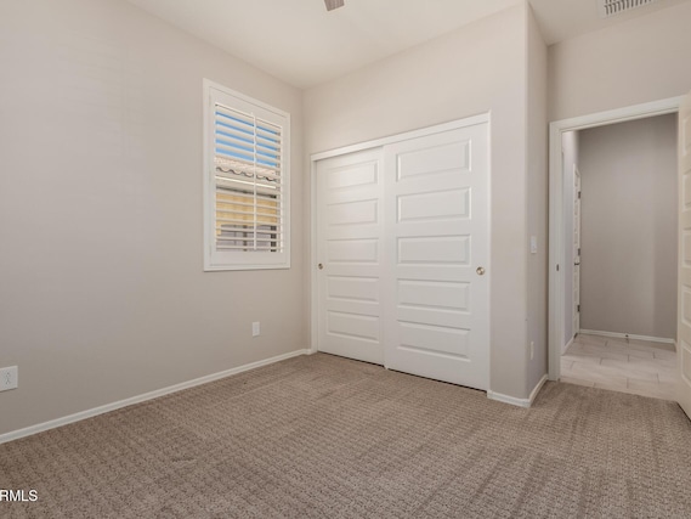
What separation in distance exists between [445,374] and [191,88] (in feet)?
10.2

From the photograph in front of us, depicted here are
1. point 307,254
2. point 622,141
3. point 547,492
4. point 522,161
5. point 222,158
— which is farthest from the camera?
point 622,141

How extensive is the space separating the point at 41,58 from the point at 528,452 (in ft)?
11.7

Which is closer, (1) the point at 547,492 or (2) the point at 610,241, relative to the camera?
(1) the point at 547,492

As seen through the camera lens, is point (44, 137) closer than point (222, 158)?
Yes

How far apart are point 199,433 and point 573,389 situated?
2.74 m

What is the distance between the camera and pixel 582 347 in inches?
173

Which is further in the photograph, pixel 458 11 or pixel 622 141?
pixel 622 141

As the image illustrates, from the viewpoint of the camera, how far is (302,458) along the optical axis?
1948mm

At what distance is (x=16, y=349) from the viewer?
7.03 ft

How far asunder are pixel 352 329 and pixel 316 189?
1522mm

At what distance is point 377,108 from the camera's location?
3.46 m

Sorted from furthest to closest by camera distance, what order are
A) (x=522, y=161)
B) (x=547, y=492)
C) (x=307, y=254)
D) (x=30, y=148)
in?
(x=307, y=254) > (x=522, y=161) > (x=30, y=148) > (x=547, y=492)

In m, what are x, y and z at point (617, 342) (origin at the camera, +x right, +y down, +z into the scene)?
(3.31, 1.00, 4.64)

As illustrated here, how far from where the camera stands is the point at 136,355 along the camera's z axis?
2681 mm

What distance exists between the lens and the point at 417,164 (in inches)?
127

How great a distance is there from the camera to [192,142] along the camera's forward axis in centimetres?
302

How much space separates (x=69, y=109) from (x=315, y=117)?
2.20 m

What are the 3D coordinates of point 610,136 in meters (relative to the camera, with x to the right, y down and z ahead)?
(3.42, -1.58, 4.93)

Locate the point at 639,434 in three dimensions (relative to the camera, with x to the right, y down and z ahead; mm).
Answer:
(1693, 1008, 2201)

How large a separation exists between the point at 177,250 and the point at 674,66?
3.83 metres

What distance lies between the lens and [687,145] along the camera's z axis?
95.2 inches

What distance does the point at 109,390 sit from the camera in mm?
2531
